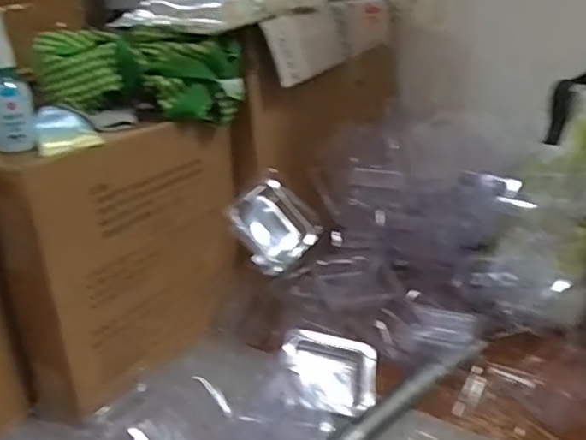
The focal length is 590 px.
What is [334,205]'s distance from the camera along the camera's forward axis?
2.531ft

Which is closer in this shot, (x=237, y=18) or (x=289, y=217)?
(x=237, y=18)

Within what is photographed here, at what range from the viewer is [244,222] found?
695mm

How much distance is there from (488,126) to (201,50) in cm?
43.6

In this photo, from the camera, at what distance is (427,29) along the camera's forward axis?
0.896 metres

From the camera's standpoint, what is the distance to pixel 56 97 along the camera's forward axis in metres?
0.624

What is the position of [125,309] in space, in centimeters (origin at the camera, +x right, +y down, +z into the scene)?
(-17.9, 9.5, 62.7)

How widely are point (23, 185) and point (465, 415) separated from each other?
1.587ft

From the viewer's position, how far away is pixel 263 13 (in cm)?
65.9

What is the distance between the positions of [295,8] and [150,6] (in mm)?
170

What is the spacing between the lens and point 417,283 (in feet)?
2.424

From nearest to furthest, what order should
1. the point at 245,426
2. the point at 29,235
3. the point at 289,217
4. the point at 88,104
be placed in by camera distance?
the point at 245,426
the point at 29,235
the point at 88,104
the point at 289,217

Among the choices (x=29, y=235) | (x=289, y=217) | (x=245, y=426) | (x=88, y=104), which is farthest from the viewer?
(x=289, y=217)

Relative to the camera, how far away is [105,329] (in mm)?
600

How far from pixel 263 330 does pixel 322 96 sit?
0.310 m

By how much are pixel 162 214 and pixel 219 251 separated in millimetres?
120

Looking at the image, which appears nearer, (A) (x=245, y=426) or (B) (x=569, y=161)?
(A) (x=245, y=426)

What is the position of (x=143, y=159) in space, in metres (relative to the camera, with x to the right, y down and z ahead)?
(-0.153, -0.062, 0.601)

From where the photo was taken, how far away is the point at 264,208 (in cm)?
70.6

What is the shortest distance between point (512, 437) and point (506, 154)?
0.419m

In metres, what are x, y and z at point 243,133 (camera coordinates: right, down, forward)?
(-0.058, -0.102, 0.693)

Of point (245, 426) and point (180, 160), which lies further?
point (180, 160)

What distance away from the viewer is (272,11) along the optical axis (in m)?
0.671
